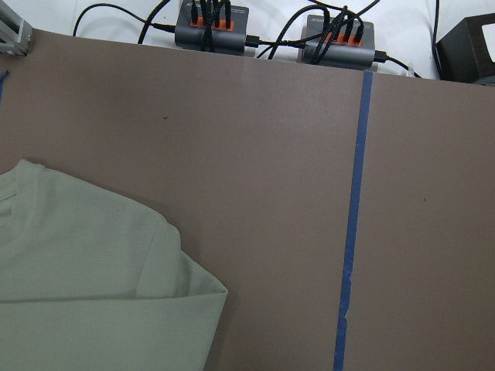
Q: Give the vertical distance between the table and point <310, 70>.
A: It's 0.0 centimeters up.
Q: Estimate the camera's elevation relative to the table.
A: The camera is at 38.3 centimeters.
